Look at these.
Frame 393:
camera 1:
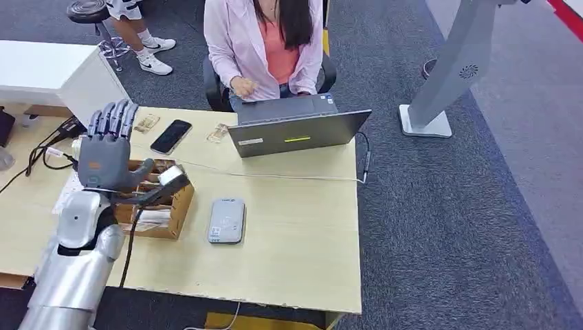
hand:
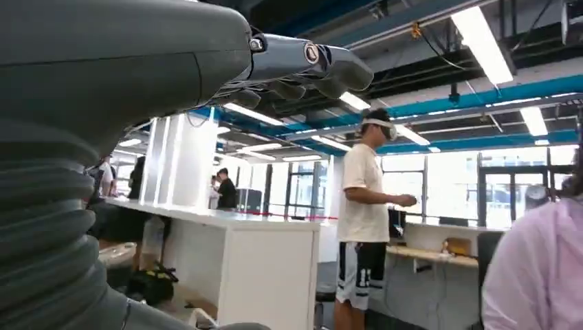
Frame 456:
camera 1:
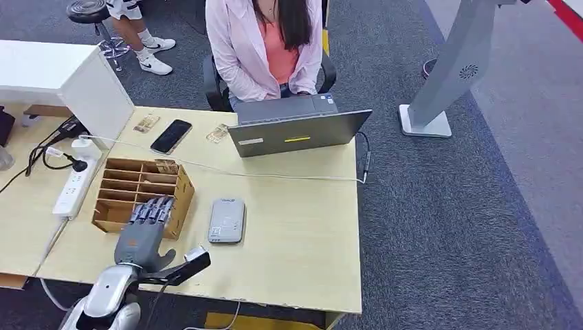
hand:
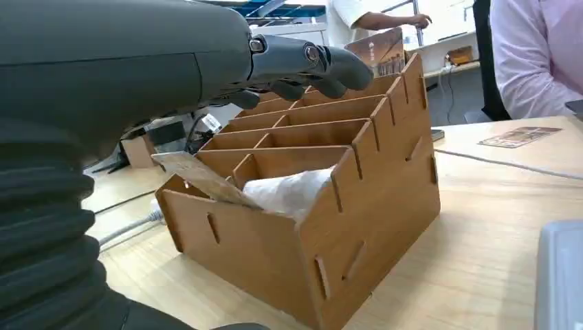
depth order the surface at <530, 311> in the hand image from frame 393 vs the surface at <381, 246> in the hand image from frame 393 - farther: The surface at <381, 246> in the hand image from frame 393.
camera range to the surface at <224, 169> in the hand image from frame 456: 26.6 cm.
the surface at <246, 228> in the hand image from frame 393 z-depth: 44.6 cm.
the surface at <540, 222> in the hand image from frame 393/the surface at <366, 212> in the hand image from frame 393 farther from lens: The surface at <366, 212> in the hand image from frame 393.
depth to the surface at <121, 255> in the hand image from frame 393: 56.0 cm.
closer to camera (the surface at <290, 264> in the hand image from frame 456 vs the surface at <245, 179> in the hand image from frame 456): The surface at <290, 264> in the hand image from frame 456.
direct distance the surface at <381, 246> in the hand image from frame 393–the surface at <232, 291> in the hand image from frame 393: 151.2 cm.
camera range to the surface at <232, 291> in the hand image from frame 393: 43.3 cm.
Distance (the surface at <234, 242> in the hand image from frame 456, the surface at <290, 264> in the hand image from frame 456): 5.4 cm.
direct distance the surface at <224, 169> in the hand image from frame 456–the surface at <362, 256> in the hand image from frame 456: 15.0 cm.
